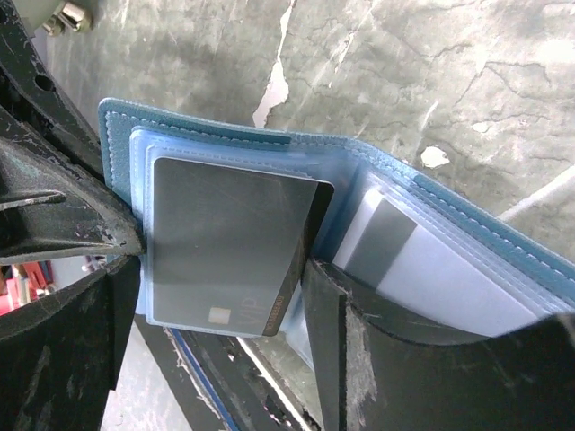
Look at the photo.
Question: how wide would u say the grey credit card at [236, 215] is
(in centimeters) Tell me briefly.
Answer: About 5.3cm across.

Question: i need the depth for the grey credit card at [236, 215]
(in centimeters) Tell me briefly.
Answer: Depth: 12.5cm.

